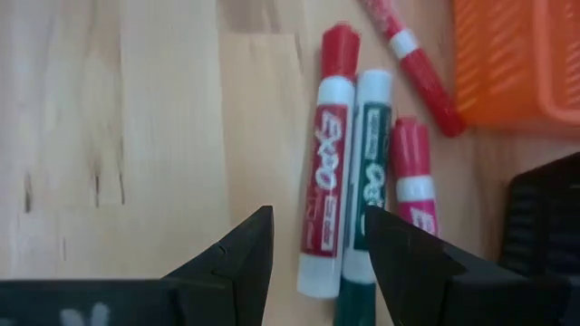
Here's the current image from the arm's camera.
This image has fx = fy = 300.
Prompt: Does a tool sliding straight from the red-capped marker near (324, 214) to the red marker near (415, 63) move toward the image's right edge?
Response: yes

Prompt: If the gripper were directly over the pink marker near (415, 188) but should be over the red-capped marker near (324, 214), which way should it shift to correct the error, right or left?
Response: left

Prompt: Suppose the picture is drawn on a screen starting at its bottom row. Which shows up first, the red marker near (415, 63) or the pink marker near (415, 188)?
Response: the pink marker

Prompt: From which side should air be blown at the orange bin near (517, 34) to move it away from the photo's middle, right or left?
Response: left

